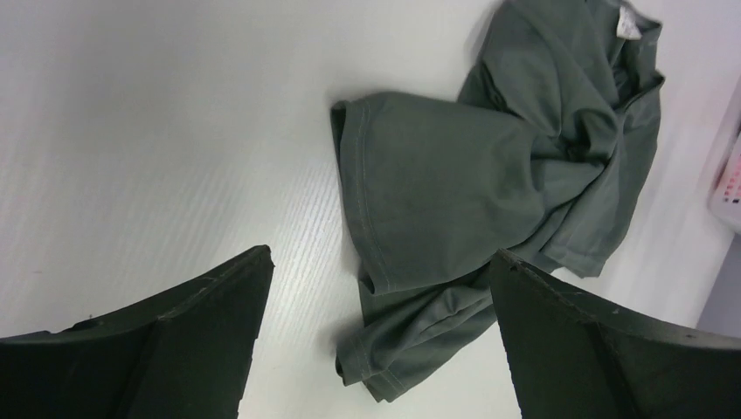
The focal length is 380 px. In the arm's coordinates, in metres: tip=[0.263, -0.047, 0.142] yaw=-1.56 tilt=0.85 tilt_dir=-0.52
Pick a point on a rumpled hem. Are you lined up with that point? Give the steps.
Rumpled hem: pixel (437, 218)
Spot straight below the gripper: (285, 210)
Offset right in the image ≈ 0.127 m
Offset up in the image ≈ -0.016 m
Image right, in the arm's axes = (cos(yaw), sin(yaw)) = (cos(-1.56), sin(-1.56)) = (0.011, -1.000)
Image up, in the arm's axes = (-sin(yaw), cos(yaw)) = (1.000, 0.011)
Move = offset right * image right + offset up * image up = 0.127 * (0.011, -1.000) + (-0.016) * (1.000, 0.011) = (-0.015, -0.127) m
New position = tip + move = (0.263, -0.047) + (-0.015, -0.127) = (0.248, -0.174) m
Length of the move = sqrt((-0.015)^2 + (-0.127)^2) = 0.128 m
Lined up (within 0.02 m)? 0.128 >= 0.02, so no
